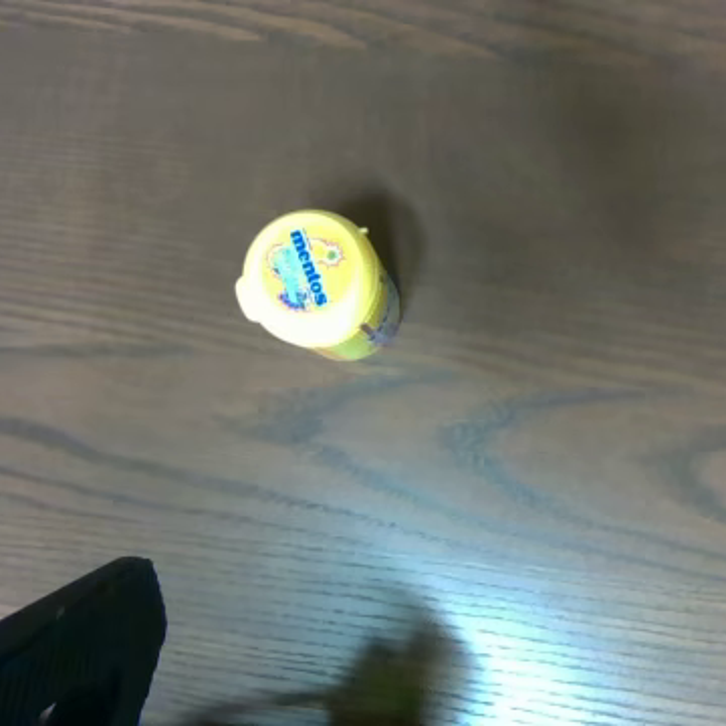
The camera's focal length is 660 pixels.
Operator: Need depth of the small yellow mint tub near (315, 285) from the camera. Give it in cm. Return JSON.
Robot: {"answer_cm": 26.2}
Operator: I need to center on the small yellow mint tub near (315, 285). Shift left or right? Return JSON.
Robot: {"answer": "left"}
